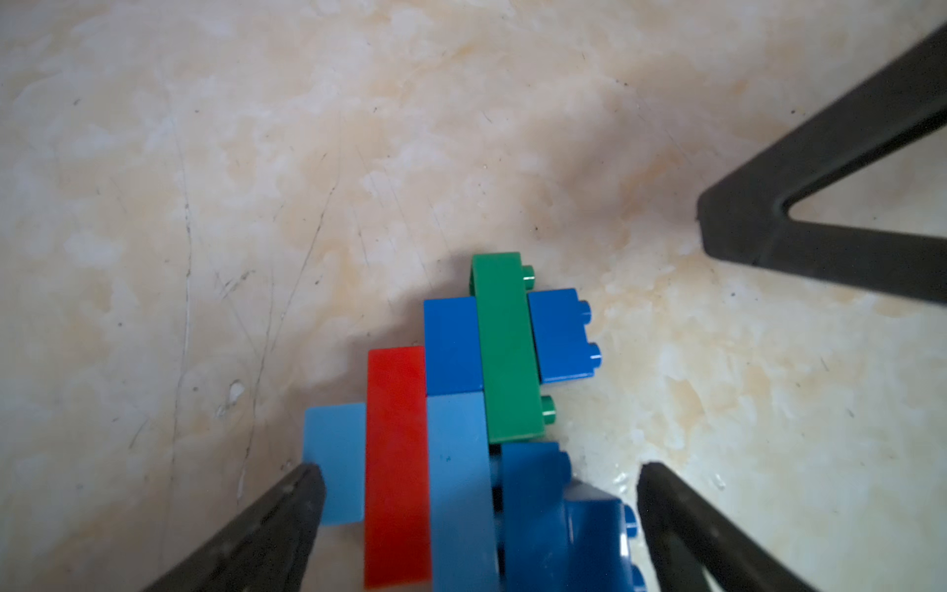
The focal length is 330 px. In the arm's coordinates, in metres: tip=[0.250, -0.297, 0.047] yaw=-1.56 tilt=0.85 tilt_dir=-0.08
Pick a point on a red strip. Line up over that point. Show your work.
Red strip: pixel (396, 414)
Where the gripper would land: (476, 477)
Gap right in the image ≈ -0.026 m
Gap up in the image ≈ 0.017 m
Image right, in the arm's axes = (cos(yaw), sin(yaw)) = (cos(-1.56), sin(-1.56)) = (0.011, -1.000)
Image up, in the arm's axes = (-sin(yaw), cos(yaw)) = (1.000, 0.011)
Move = gap right × image right + gap up × image up = -0.026 × (0.011, -1.000) + 0.017 × (1.000, 0.011) = (0.017, 0.026) m
Target = tip + move = (0.250, -0.297) + (0.017, 0.026) = (0.267, -0.271) m
Length of the move = √(0.017² + 0.026²) = 0.031 m
Already lined up (within 0.02 m)? 0.031 ≥ 0.02, so no
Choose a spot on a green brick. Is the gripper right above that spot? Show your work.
Green brick: pixel (521, 414)
Where the gripper would land: (476, 477)
Gap right in the image ≈ 0.015 m
Gap up in the image ≈ 0.017 m
Image right, in the arm's axes = (cos(yaw), sin(yaw)) = (cos(-1.56), sin(-1.56)) = (0.011, -1.000)
Image up, in the arm's axes = (-sin(yaw), cos(yaw)) = (1.000, 0.011)
Move = gap right × image right + gap up × image up = 0.015 × (0.011, -1.000) + 0.017 × (1.000, 0.011) = (0.017, -0.015) m
Target = tip + move = (0.250, -0.297) + (0.017, -0.015) = (0.267, -0.312) m
Length of the move = √(0.017² + (-0.015)²) = 0.023 m
Lined up (within 0.02 m)? 0.023 ≥ 0.02, so no
